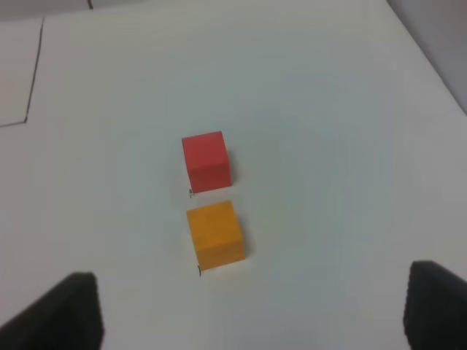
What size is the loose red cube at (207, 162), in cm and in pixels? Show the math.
Actual size ≈ 5.7 cm
Edge pixels: (202, 134), (213, 189)
Apparent size = √((213 - 202)² + (189 - 134)²) = 56 px
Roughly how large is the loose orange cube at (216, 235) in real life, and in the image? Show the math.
Actual size ≈ 5.5 cm
Edge pixels: (209, 205), (224, 264)
Apparent size = √((224 - 209)² + (264 - 205)²) = 61 px
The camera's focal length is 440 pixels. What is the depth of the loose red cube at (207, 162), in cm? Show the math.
Distance = focal length · actual size / apparent size = 440 · 5.7 / 56 = 44.8 cm
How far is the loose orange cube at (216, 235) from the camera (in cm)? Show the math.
Distance = focal length · actual size / apparent size = 440 · 5.5 / 61 = 39.7 cm
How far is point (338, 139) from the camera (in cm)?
49.1
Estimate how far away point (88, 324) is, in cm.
11.1
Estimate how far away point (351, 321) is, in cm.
36.3
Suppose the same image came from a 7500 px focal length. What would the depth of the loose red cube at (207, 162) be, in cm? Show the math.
Distance = focal length · actual size / apparent size = 7500 · 5.7 / 56 = 763.4 cm
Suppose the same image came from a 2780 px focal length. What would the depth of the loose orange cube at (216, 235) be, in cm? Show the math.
Distance = focal length · actual size / apparent size = 2780 · 5.5 / 61 = 250.7 cm
